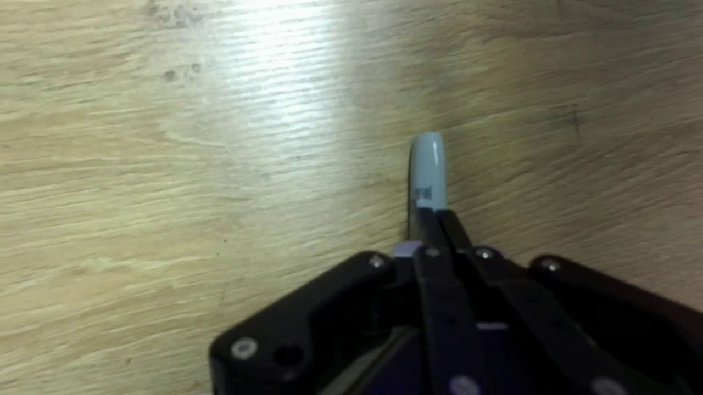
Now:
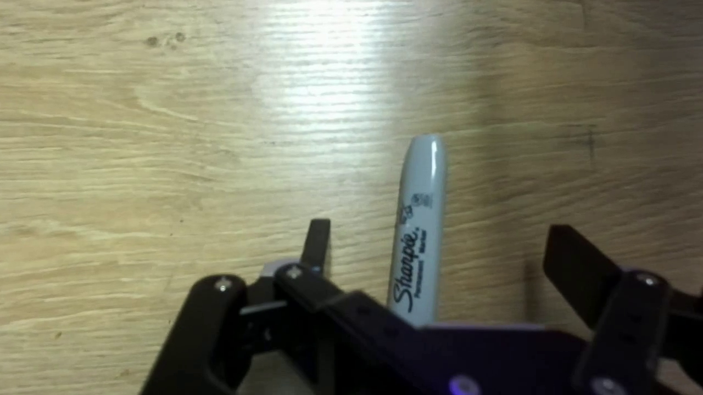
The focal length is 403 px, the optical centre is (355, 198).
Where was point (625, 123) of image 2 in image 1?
[603, 100]
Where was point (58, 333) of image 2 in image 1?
[128, 359]
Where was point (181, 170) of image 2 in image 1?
[217, 194]
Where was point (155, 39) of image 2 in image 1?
[172, 73]
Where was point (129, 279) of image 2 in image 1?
[186, 300]
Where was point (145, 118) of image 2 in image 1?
[175, 150]
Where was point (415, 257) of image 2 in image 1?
moved
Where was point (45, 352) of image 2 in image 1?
[119, 378]
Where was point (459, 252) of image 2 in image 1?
[476, 233]
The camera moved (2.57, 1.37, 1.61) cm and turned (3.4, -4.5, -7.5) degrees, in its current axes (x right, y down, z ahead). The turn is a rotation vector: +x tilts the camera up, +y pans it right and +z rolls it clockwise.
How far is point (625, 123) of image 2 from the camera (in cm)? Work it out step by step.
Same point in image 1: (603, 100)
Lens distortion: small
Without the rotation = (603, 100) rotated by (-3.4, 4.5, 7.5) degrees = (656, 157)
Shift in y = 157 − 123 = 34 px
Pixels from centre = 157 − 198 = -41 px
Depth = (focal length × move down − pixels from centre × move ahead) ÷ shift = (403 × 1.37 − (-41) × 1.61) ÷ 34 = (552.11 − (-66.01)) ÷ 34 = 618.12 ÷ 34 = 18.2 cm
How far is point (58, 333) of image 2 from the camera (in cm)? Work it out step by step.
Same point in image 1: (128, 359)
Lens distortion: small
Without the rotation = (128, 359) rotated by (-3.4, 4.5, 7.5) degrees = (143, 351)
Shift in x = 143 − 58 = 85 px
Pixels from centre = 143 − 355 = -212 px
Depth = (focal length × move right − pixels from centre × move ahead) ÷ shift = (403 × 2.57 − (-212) × 1.61) ÷ 85 = (1035.71 − (-341.32)) ÷ 85 = 1377.03 ÷ 85 = 16.2 cm
